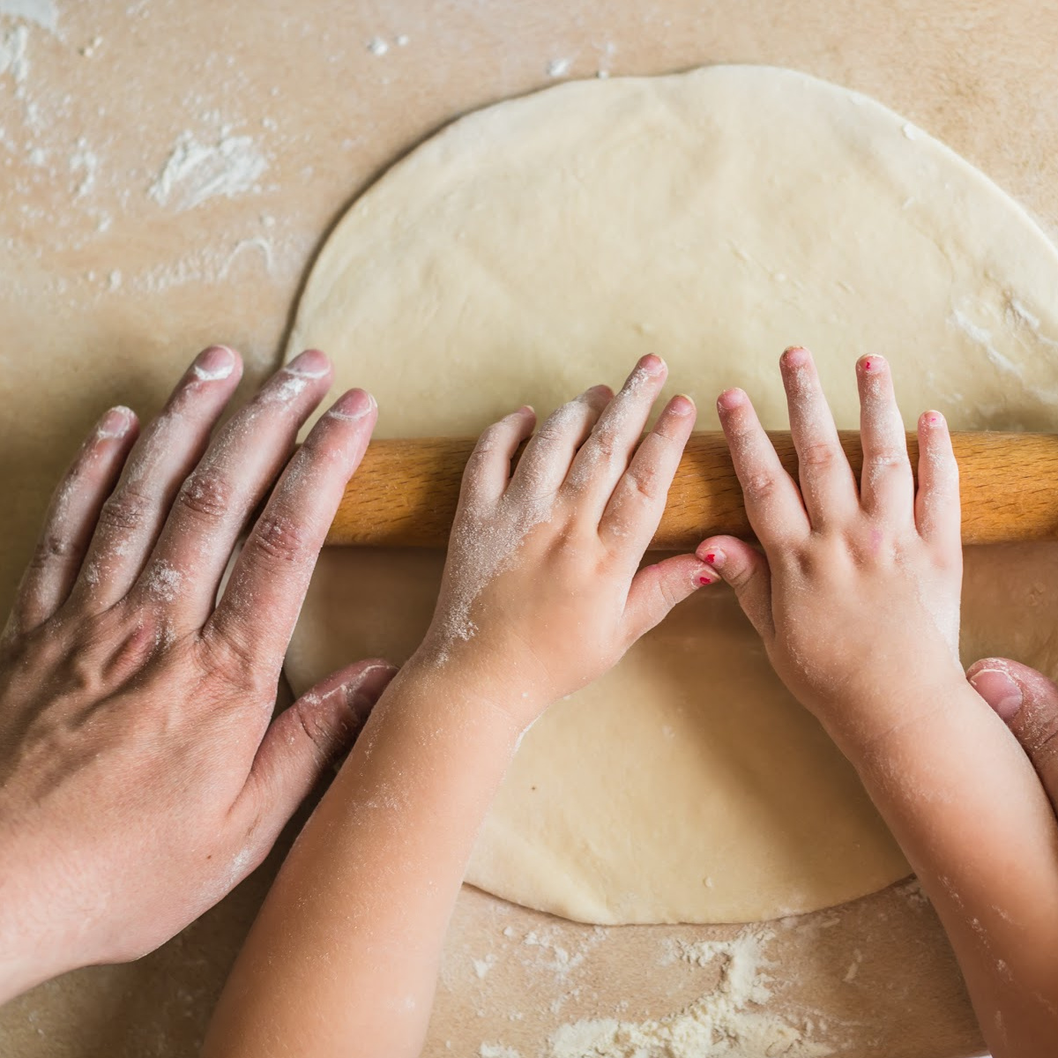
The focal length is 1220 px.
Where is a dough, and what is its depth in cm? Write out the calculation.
Location: (718, 301)
Edges: (699, 73), (699, 917)
Size in pixels = 917 - 73 = 844 px
Actual size ~ 31.3 cm
Distance from the camera = focal length * actual size / size in pixels = 1220 * 31.3 / 844 = 45.2 cm
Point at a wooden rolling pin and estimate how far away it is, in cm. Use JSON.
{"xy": [708, 486], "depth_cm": 41.7}
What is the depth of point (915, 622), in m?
0.397
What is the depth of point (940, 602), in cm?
40.2
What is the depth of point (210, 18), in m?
0.502
